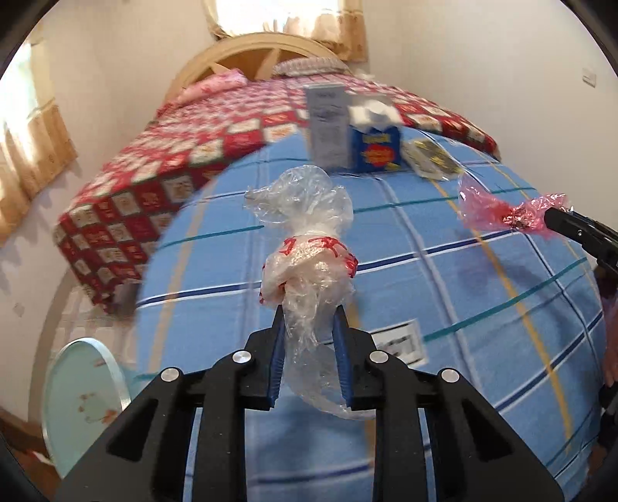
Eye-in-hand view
So how far away from us is point 157,225 in this picture? No need to be exact. Reply in plain English.
Answer: It's about 24 in away.
Distance of the flat shiny packet near 429,158 from the lens? No need to be exact. Reply in plain English.
Answer: It's 13 in away.
Work out how far the flat shiny packet near 429,158 is from the grey carton near 326,124. No need to be exact. Reply in plain English.
Answer: ~7 in
How far away does the blue tissue box near 375,143 sit from the point where this was shot? No need to be exact. Reply in plain English.
Answer: 12 in or so.
How far off is point 160,99 from whoever took this picture? No need to be exact. Reply in plain English.
Answer: Estimated at 69 in.
Looking at this photo, what's the depth of the blue checked tablecloth near 444,309? No need to be exact. Reply in plain English.
Answer: It's 7 in away.
Which object, point 395,299 or the grey carton near 326,124, has more distance to the camera? Reply in plain English.
Answer: The grey carton near 326,124 is the more distant one.
Camera-to-point 332,392 range? No need to be exact. Reply in plain English.
Answer: Maybe 5 in.
